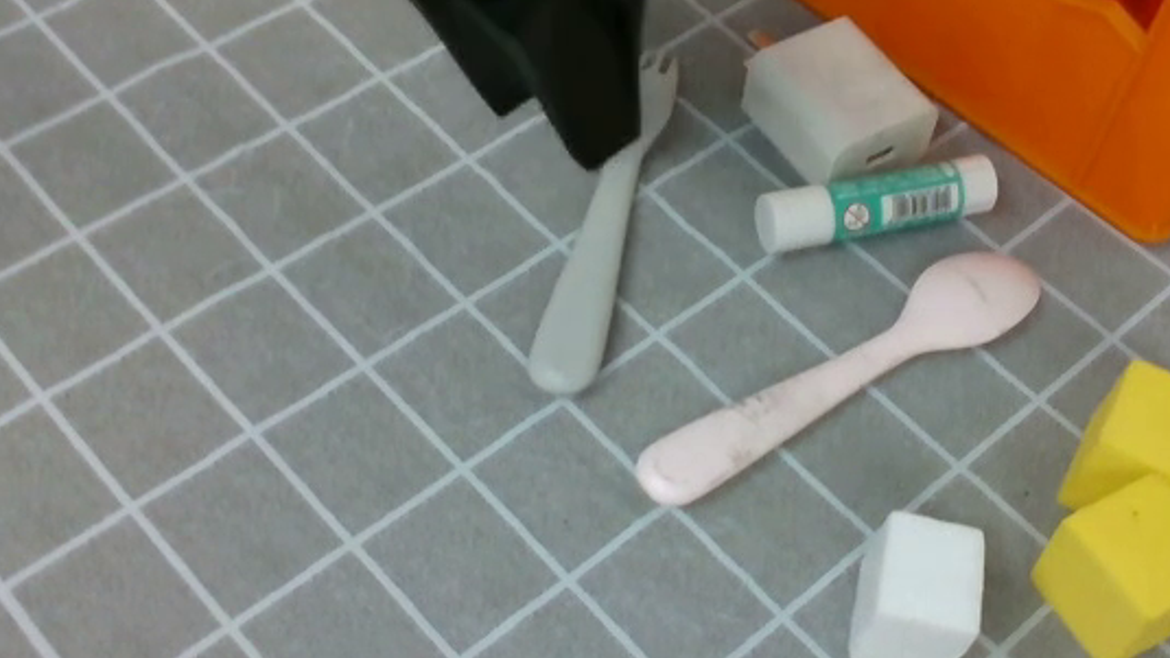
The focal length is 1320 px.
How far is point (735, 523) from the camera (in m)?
0.400
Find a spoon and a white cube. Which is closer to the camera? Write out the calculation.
Spoon: pixel (969, 298), depth ~ 44.1 cm
White cube: pixel (917, 617), depth ~ 34.9 cm
Compare the depths: 34.9 < 44.1
Closer to the camera: white cube
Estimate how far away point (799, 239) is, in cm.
44.6
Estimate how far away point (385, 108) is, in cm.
47.3
